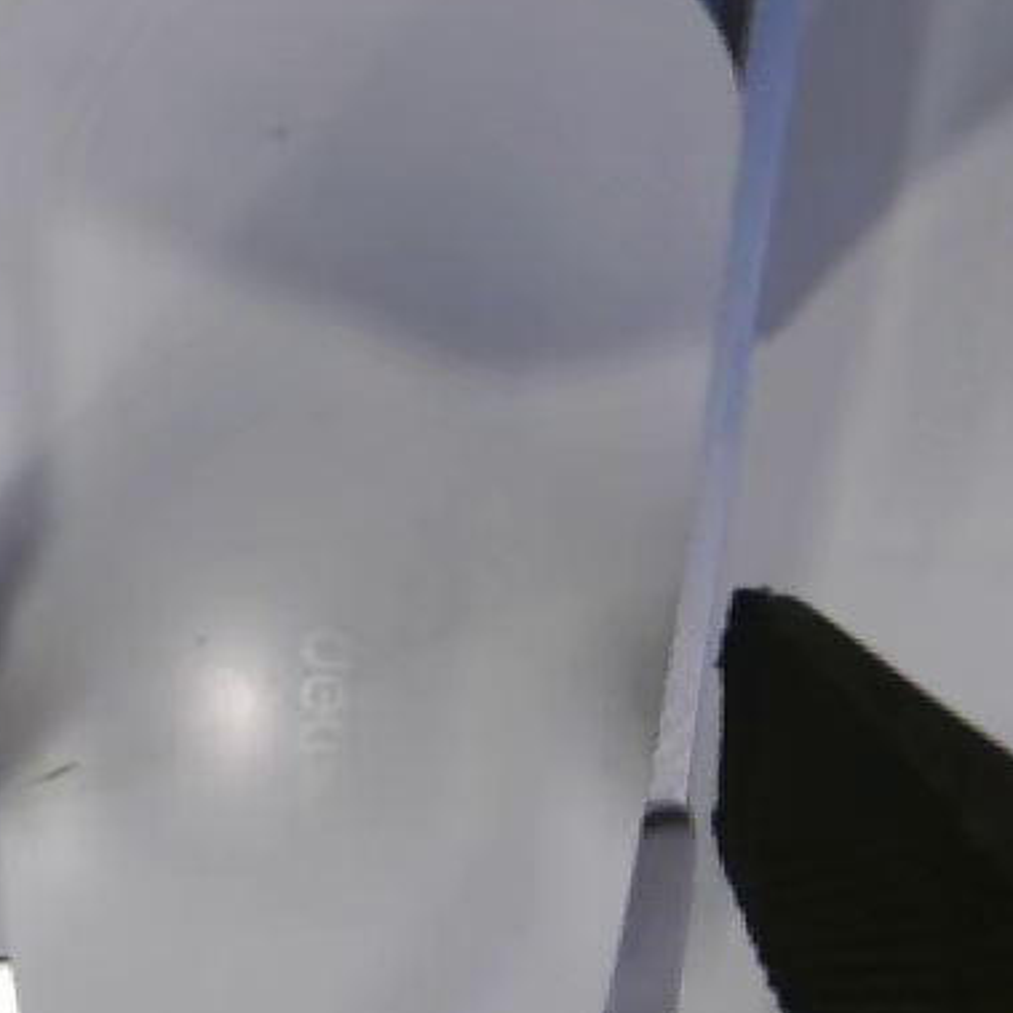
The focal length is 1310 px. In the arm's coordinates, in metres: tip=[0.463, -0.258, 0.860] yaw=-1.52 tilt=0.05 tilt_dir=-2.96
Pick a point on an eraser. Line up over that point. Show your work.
Eraser: pixel (343, 482)
Spot straight below the gripper: (336, 680)
Gap right in the picture ≈ 0.001 m
Gap up in the picture ≈ 0.022 m
Picture right, in the arm's axes = (cos(yaw), sin(yaw)) = (cos(-1.52), sin(-1.52)) = (0.051, -0.999)
Picture up, in the arm's axes = (-sin(yaw), cos(yaw)) = (0.999, 0.051)
Move = gap right × picture right + gap up × picture up = 0.001 × (0.051, -0.999) + 0.022 × (0.999, 0.051) = (0.022, 0.000) m
Goal = tip + move = (0.463, -0.258) + (0.022, 0.000) = (0.485, -0.258) m
Distance to move = √(0.022² + 0.000²) = 0.022 m
Lined up already (within 0.02 m)? 0.022 ≥ 0.02, so no
